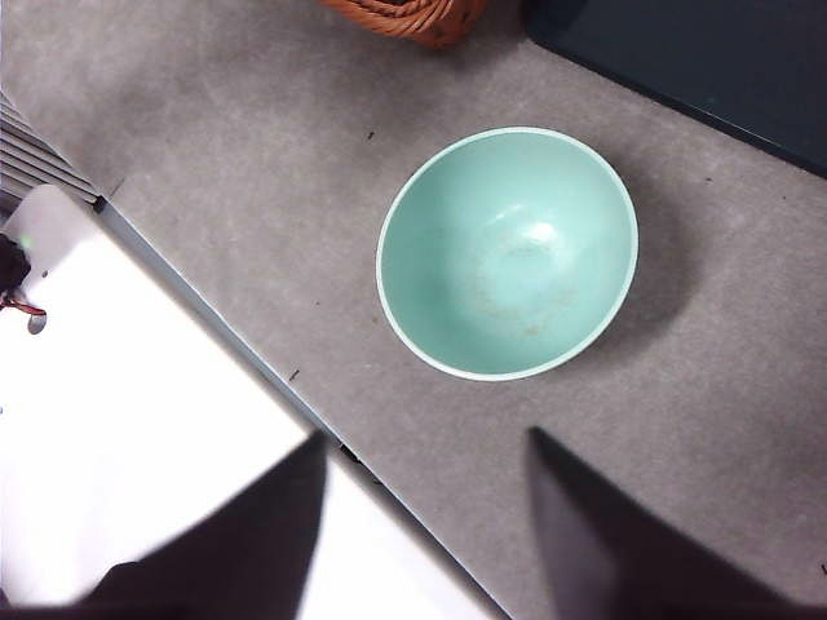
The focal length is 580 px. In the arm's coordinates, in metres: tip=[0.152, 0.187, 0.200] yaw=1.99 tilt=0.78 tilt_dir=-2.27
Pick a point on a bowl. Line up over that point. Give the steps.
Bowl: pixel (507, 251)
Going straight down, the gripper lands at: (572, 477)
Error right in the picture ≈ -0.024 m
Error up in the picture ≈ 0.118 m
Picture right, in the arm's axes = (cos(yaw), sin(yaw)) = (cos(1.99), sin(1.99)) = (-0.407, 0.913)
Picture up, in the arm's axes = (-sin(yaw), cos(yaw)) = (-0.913, -0.407)
Move = error right × picture right + error up × picture up = -0.024 × (-0.407, 0.913) + 0.118 × (-0.913, -0.407) = (-0.098, -0.070) m
New position = tip + move = (0.152, 0.187) + (-0.098, -0.070) = (0.054, 0.117) m
Length of the move = √((-0.098)² + (-0.070)²) = 0.120 m
Lined up before moving (within 0.02 m)? 0.120 ≥ 0.02, so no
